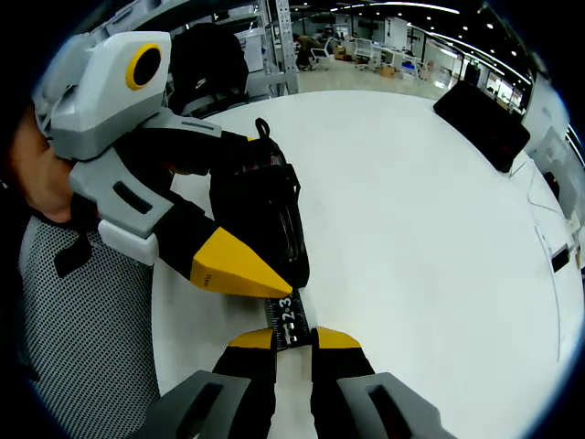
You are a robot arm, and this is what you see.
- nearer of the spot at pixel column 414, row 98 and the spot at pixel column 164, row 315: The spot at pixel column 164, row 315
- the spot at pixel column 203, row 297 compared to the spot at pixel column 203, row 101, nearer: The spot at pixel column 203, row 297
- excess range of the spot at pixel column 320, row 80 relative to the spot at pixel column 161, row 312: 2114 mm
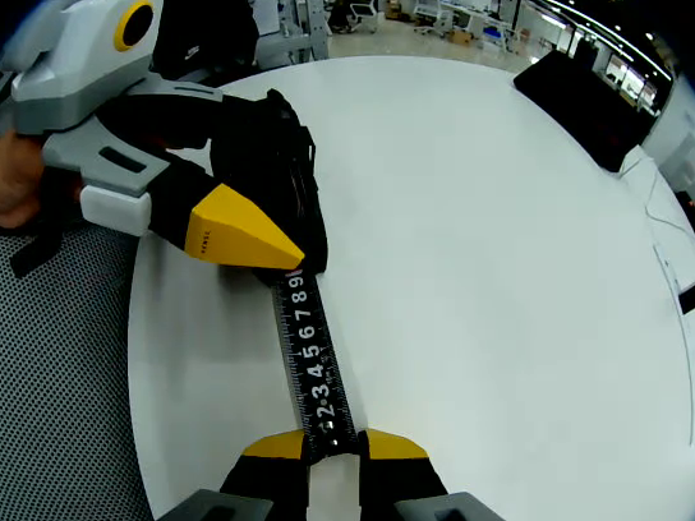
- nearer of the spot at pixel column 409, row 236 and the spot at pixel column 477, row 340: The spot at pixel column 477, row 340
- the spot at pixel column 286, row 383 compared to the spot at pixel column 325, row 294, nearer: The spot at pixel column 286, row 383
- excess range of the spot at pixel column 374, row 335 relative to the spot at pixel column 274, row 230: 28 mm
